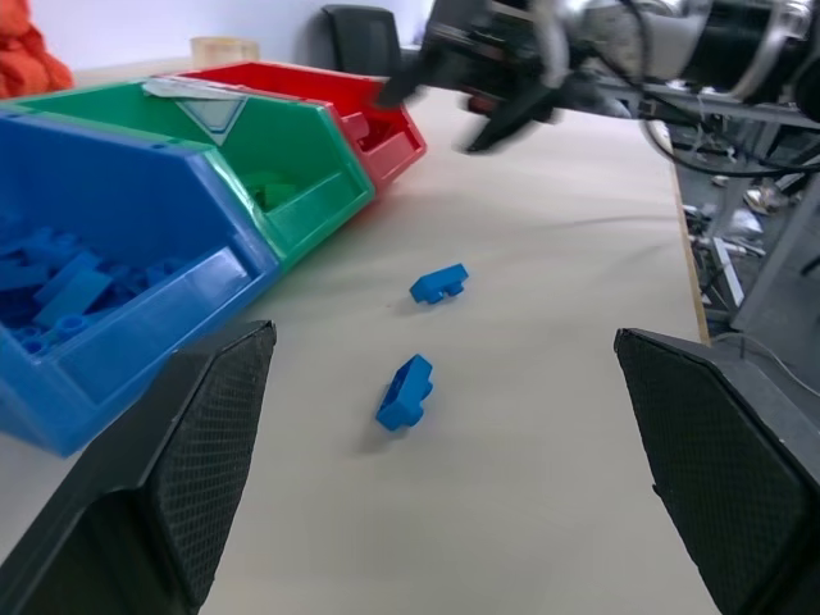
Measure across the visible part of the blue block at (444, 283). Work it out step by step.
Physical size ≈ 3.5 cm
Opposite edges: (411, 295), (468, 276)
Size in pixels = √((468 - 411)² + (295 - 276)²) = 60 px
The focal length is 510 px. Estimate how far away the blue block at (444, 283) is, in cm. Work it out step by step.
Distance = focal length × physical size / size in pixels = 510 × 3.5 / 60 = 29.8 cm
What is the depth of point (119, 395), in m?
0.172
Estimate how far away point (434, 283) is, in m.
0.284
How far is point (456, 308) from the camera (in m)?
0.293
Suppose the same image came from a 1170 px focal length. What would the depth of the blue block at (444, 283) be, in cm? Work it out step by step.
Distance = focal length × physical size / size in pixels = 1170 × 3.5 / 60 = 68.2 cm
